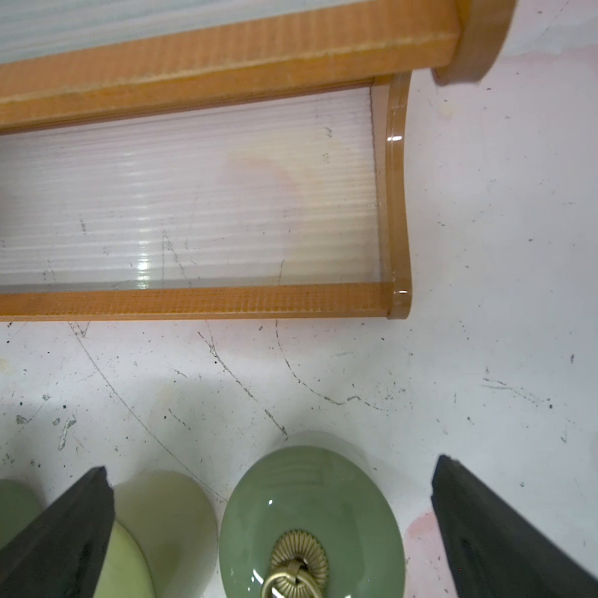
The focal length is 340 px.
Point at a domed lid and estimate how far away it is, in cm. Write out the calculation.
Pixel: (302, 491)
Edges: (223, 522), (395, 522)
Size in the image = 395 - 223 = 172 px
True size: about 7.8 cm
Depth = focal length * true size / size in the image = 340 * 7.8 / 172 = 15.4 cm
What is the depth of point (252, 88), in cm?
10.5
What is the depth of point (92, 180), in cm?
30.1
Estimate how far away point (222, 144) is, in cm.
28.6
